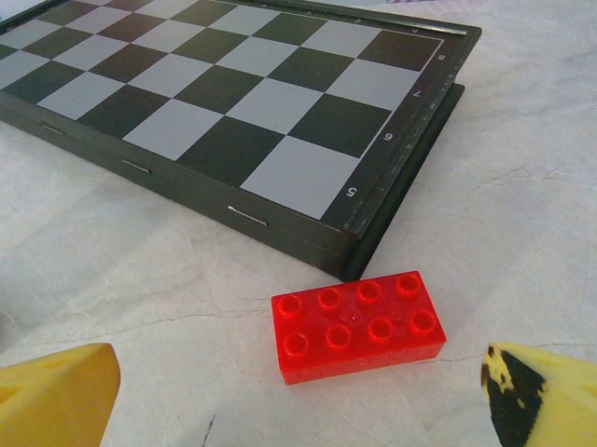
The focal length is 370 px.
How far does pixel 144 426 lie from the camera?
0.145m

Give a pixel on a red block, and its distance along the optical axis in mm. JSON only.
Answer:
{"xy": [358, 325], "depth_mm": 143}

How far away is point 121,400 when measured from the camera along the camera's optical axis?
15.1 centimetres

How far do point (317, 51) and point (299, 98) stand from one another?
5.0 cm

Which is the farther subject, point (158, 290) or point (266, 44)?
point (266, 44)

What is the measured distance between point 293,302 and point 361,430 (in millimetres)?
55

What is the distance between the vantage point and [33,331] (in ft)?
0.574

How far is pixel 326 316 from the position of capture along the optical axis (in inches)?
5.74

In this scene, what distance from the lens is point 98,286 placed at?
0.188 m

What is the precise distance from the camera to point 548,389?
70 millimetres

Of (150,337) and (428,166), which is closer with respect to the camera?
(150,337)

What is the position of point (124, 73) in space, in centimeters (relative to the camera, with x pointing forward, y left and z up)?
(23.8, 11.1, 10.0)

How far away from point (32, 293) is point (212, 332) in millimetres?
102

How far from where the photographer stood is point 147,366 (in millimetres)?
160

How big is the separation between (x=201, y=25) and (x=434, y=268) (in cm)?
23.7

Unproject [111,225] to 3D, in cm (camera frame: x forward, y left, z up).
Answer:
(21.2, 10.6, -0.1)

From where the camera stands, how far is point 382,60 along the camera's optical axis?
0.219 m

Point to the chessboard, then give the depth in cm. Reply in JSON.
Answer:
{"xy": [233, 103], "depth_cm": 20.6}

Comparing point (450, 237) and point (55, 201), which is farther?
point (55, 201)
